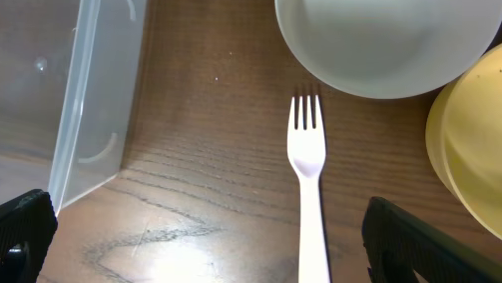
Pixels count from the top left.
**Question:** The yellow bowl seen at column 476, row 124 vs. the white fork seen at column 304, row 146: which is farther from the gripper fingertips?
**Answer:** The yellow bowl

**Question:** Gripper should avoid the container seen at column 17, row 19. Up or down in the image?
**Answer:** Down

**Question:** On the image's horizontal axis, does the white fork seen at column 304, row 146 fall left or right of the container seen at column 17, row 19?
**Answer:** Right

